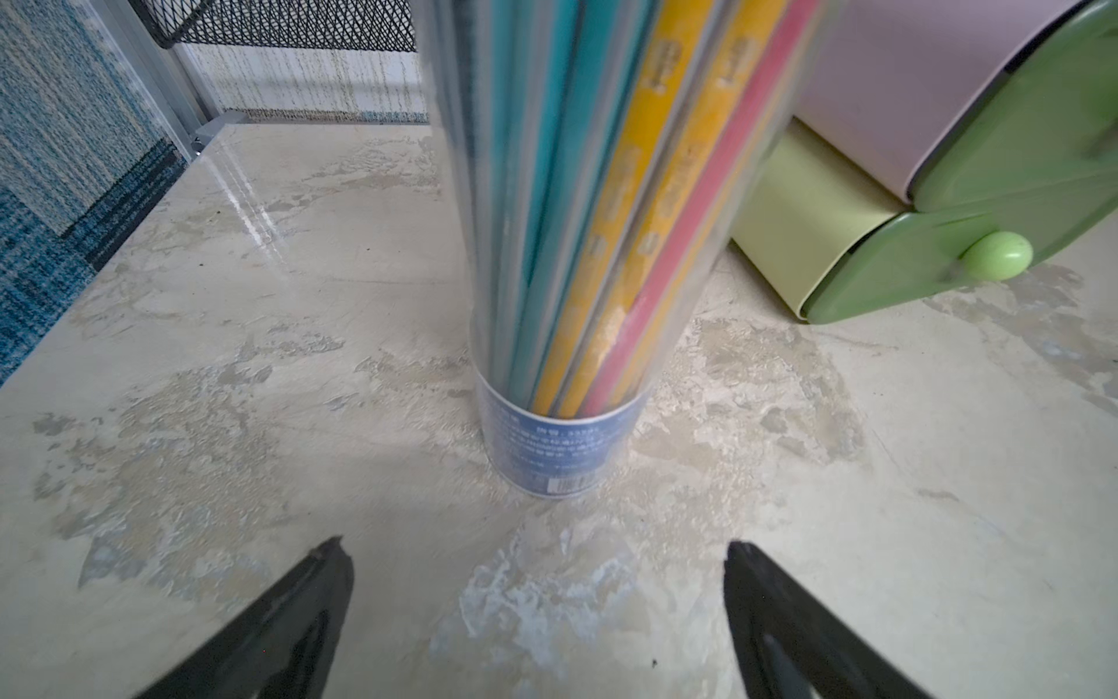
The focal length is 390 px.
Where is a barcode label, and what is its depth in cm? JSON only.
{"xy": [561, 486], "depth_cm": 15.3}
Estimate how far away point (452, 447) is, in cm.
17.8
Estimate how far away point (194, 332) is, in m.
0.211
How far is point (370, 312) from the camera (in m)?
0.222
